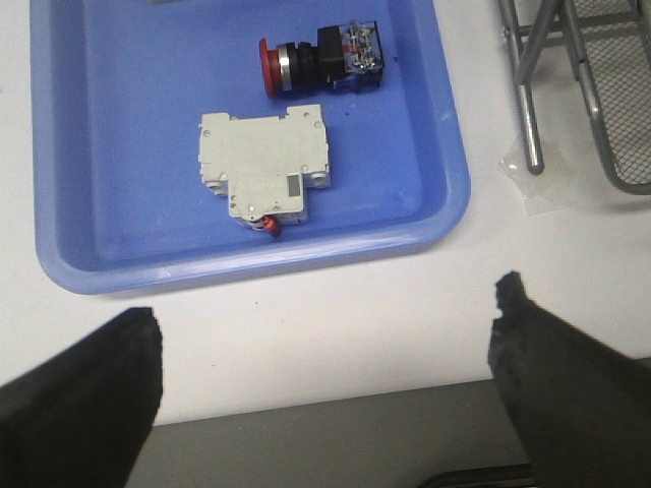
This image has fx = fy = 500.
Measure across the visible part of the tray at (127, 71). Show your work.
Physical size ≈ 26.2 cm
Edges: (34, 147), (459, 137)
Size in pixels = √((459 − 34)² + (147 − 137)²) = 425 px
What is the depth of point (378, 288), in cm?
31.6
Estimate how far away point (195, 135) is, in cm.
34.0
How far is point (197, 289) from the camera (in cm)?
32.1
